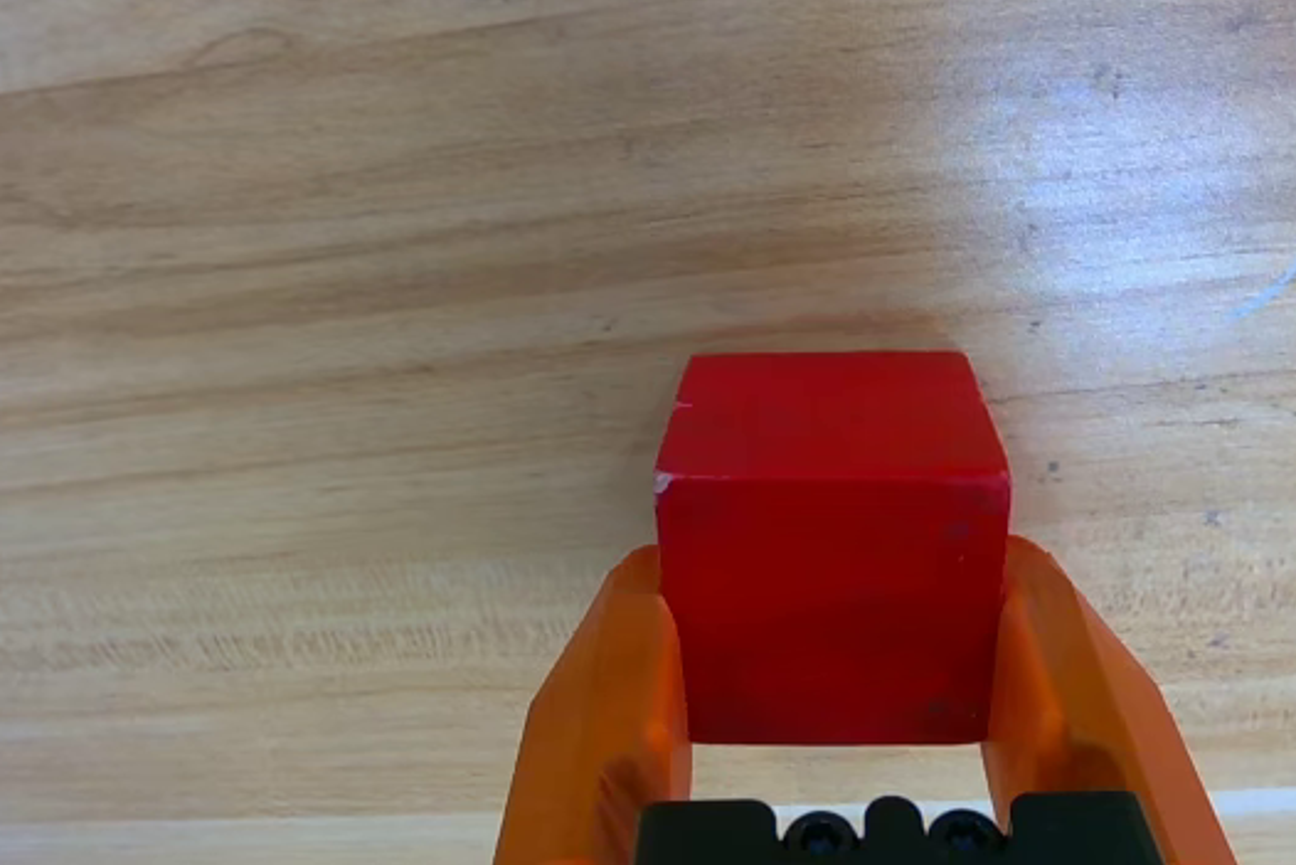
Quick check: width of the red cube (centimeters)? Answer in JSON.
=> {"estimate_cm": 4.0}
